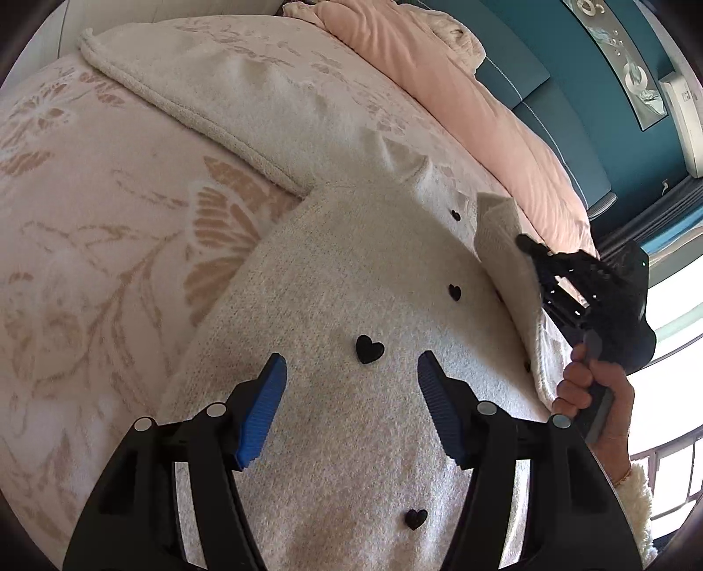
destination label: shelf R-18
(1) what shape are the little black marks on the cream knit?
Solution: they're shaped like hearts.
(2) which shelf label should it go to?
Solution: it should go to shelf R-18.
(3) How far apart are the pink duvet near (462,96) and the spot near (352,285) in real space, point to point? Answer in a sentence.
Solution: I'd say 66.4 cm.
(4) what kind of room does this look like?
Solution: it looks like a bedroom with a bed in it.
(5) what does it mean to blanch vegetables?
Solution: boil briefly, then chill in ice water
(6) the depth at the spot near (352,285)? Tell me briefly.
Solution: About 19.0 cm.
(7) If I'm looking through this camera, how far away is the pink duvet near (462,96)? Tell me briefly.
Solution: Close to 53.4 cm.
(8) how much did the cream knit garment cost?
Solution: can't tell from the photo
